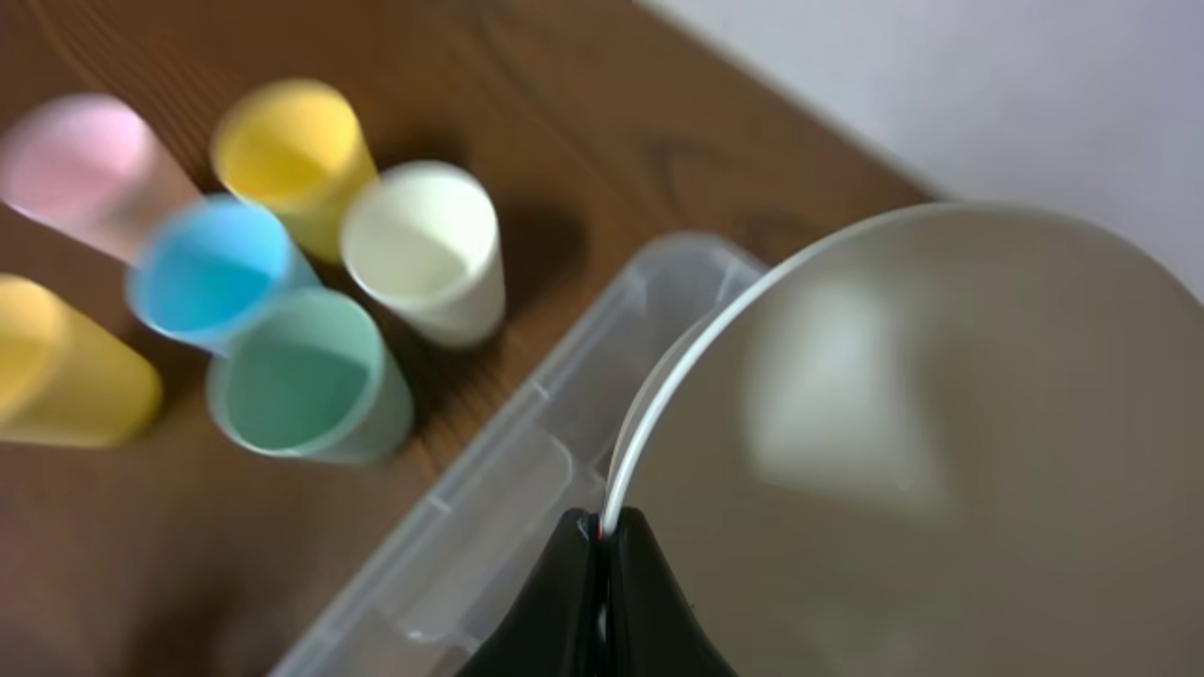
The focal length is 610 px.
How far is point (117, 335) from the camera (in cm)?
37.6
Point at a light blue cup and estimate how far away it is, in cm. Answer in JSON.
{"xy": [219, 266], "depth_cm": 32.2}
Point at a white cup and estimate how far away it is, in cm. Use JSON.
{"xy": [420, 226], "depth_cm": 32.2}
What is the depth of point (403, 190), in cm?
30.7
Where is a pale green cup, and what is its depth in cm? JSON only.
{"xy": [311, 401], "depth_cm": 32.4}
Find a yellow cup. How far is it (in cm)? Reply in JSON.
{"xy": [81, 392], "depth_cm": 29.5}
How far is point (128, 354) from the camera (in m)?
0.335
